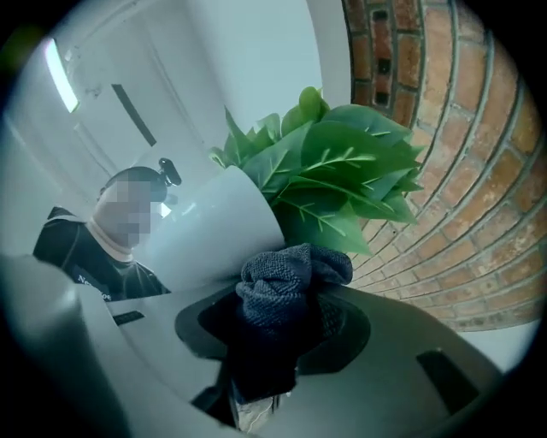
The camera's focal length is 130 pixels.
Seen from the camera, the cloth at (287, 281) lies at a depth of 7.6 cm.
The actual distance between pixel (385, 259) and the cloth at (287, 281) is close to 60.5 cm.
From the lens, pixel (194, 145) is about 165.7 cm away.
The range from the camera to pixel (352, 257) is 69.9 cm.
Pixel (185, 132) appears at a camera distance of 146.0 cm.
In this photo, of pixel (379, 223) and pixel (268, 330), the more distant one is pixel (379, 223).
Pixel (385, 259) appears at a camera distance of 43.0 cm.
